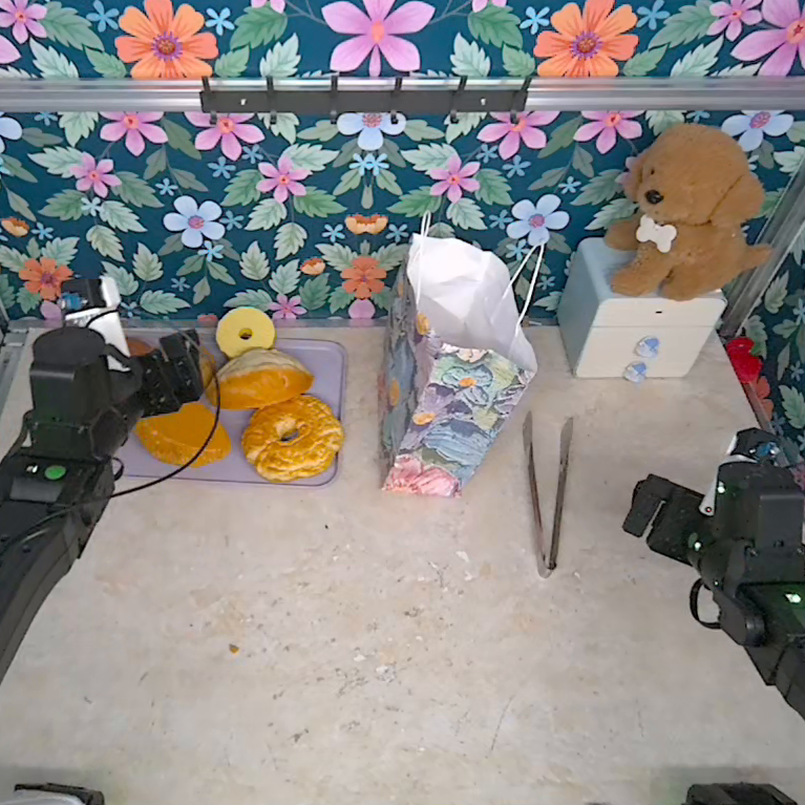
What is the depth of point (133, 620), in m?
0.92
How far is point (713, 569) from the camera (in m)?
0.67
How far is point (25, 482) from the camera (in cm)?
58.2
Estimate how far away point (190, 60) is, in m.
0.94
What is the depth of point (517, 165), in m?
1.06
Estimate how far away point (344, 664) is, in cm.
88.9
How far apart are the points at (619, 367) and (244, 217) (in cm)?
59.7
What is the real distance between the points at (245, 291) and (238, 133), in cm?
26.9
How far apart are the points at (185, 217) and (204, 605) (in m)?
0.55
